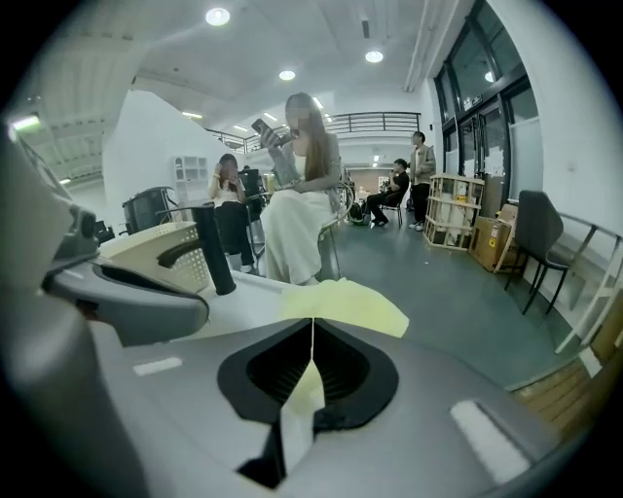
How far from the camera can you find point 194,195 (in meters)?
3.00

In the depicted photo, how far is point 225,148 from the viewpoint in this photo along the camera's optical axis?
3.76 metres

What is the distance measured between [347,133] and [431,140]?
2.92 m

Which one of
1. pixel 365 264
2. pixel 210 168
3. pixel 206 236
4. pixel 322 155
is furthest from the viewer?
pixel 210 168

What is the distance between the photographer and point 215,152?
134.38 inches

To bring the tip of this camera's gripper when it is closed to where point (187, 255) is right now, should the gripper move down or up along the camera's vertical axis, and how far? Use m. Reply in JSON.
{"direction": "up", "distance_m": 0.037}

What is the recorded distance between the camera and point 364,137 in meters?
4.40

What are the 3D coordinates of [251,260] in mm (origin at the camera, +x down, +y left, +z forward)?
(119, 561, 1266)

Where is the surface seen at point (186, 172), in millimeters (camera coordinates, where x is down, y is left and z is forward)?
(-1826, 3114, 2694)

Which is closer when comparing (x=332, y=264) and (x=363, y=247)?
(x=332, y=264)

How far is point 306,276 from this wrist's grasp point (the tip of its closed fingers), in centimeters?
48.2

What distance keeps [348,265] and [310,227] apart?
82.2 centimetres

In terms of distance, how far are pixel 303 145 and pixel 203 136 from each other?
4.45 meters

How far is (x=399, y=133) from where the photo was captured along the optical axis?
3876 mm

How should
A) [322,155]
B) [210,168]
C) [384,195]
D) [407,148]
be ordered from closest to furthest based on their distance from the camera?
[322,155]
[384,195]
[210,168]
[407,148]

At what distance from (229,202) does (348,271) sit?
3.864 feet

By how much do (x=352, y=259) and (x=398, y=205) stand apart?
5.613ft

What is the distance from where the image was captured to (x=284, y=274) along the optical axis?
2.204ft

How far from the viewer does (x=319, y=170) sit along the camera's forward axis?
2.536 feet

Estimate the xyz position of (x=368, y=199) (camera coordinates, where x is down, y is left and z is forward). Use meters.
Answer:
(-0.853, -0.987, 2.492)

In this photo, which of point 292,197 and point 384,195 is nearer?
point 292,197

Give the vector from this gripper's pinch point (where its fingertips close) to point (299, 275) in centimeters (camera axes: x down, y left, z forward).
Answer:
(6.1, 5.0, 46.9)

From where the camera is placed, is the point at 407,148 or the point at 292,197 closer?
the point at 292,197

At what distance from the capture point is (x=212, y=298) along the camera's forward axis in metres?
0.26

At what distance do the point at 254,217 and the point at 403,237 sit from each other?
1960mm

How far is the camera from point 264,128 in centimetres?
55.3

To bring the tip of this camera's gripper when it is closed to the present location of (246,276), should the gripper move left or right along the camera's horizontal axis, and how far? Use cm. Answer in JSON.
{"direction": "left", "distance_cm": 15.1}
